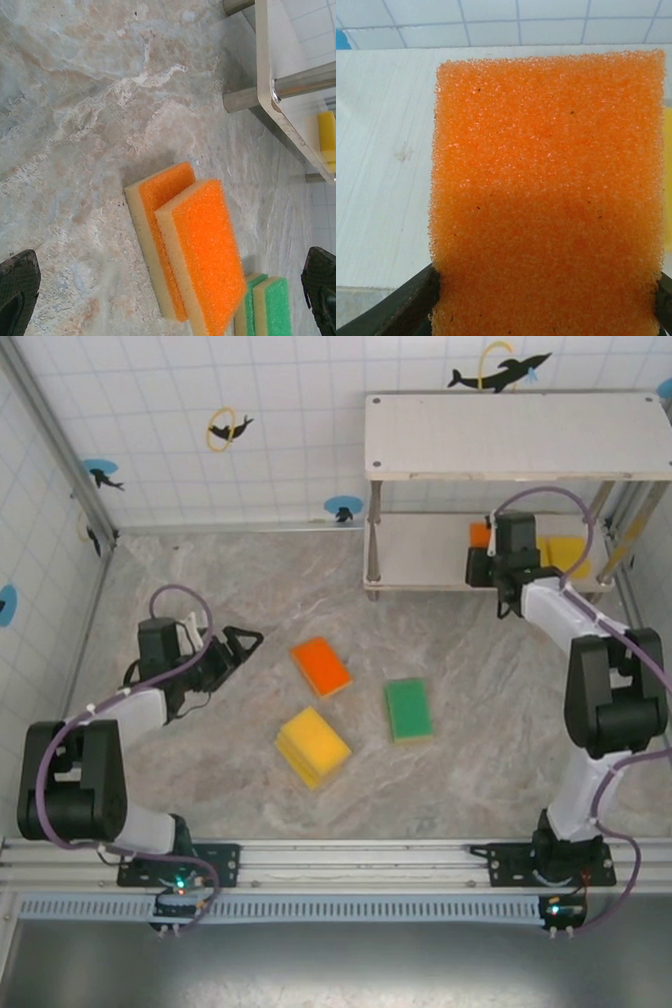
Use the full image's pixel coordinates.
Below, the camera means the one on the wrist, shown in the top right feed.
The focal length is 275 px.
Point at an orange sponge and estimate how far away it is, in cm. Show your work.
Position in the image: (545, 189)
Edge pixels: (431, 192), (662, 192)
Apparent size = 662 - 431 = 231 px
Physical size: about 6.5 cm
Distance from the camera = focal length * physical size / apparent size = 275 * 6.5 / 231 = 7.7 cm
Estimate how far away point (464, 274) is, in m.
0.075
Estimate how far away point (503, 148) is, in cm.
7.8
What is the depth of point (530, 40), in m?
0.317
